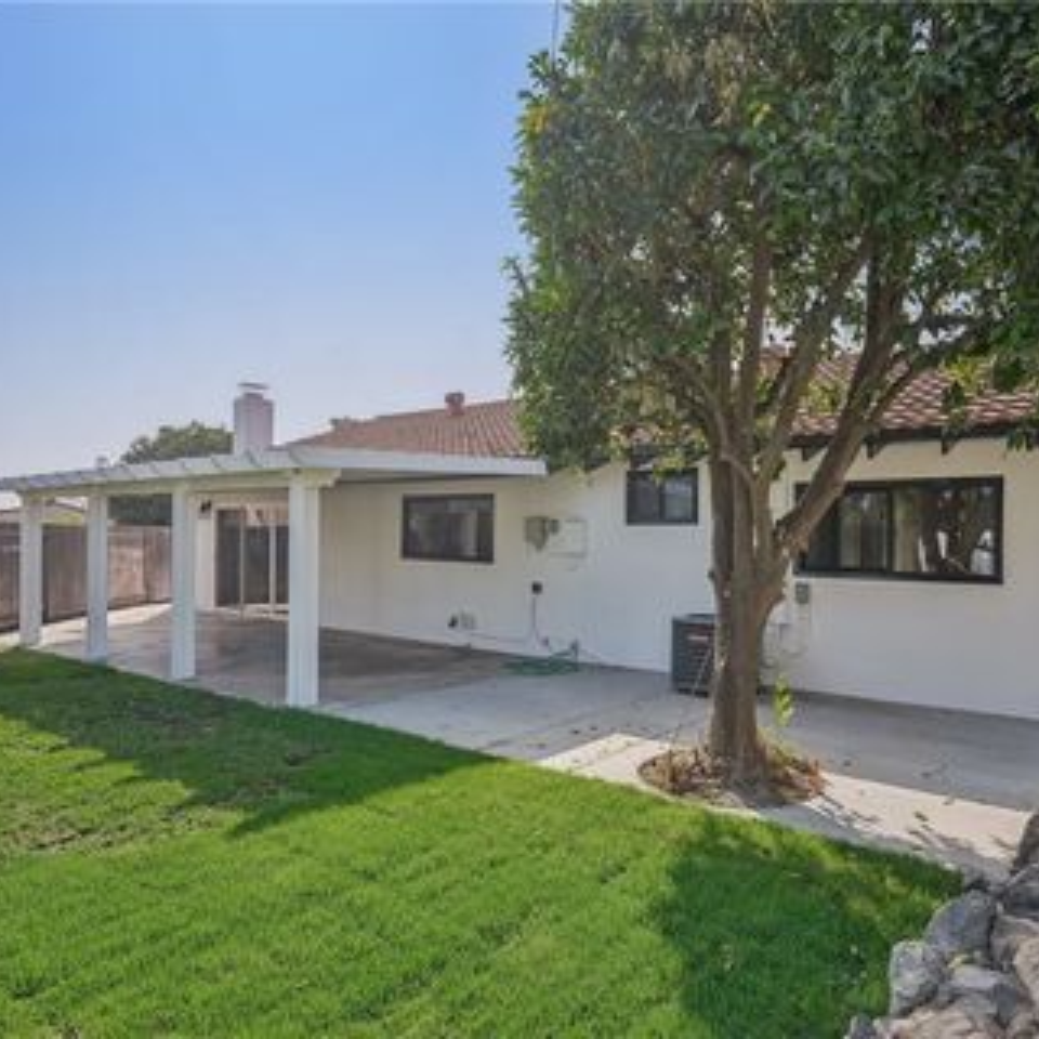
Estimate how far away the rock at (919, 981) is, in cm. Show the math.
Edges: (906, 939), (906, 1013)
Real size ≈ 29.0 cm
Size in pixels = 1013 - 939 = 74 px
Focal length ≈ 830 px
Distance from the camera = focal length · real size / size in pixels = 830 · 29.0 / 74 = 325.3 cm
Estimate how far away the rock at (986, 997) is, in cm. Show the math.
Edges: (949, 976), (1026, 1004)
Real size ≈ 28.8 cm
Size in pixels = √((1026 - 949)² + (1004 - 976)²) = 82 px
Distance from the camera = focal length · real size / size in pixels = 830 · 28.8 / 82 = 291.5 cm
